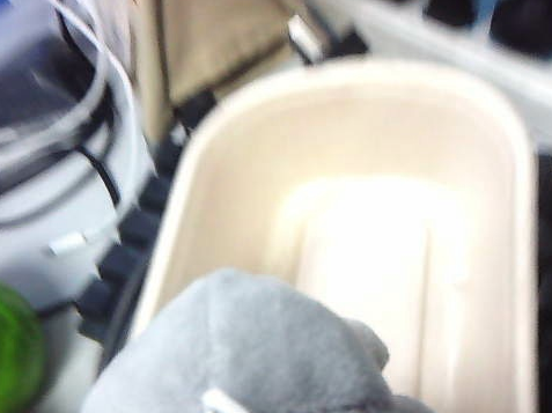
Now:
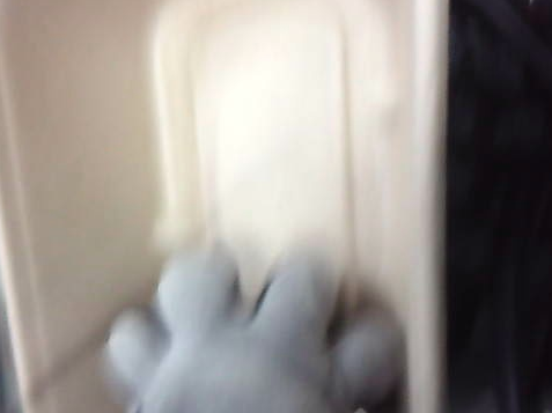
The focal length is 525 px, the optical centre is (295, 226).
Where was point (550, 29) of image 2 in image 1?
out of view
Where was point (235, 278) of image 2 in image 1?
out of view
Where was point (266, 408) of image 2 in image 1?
out of view
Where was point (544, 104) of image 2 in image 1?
out of view
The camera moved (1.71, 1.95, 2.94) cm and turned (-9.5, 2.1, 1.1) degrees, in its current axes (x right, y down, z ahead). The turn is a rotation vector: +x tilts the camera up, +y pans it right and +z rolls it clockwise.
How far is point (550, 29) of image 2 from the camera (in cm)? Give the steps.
In image 1: out of view, so can't triangulate
Depth by eye ≈ 16.8 cm
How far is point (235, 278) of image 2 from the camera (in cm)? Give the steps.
In image 1: out of view, so can't triangulate
Depth by eye ≈ 14.5 cm
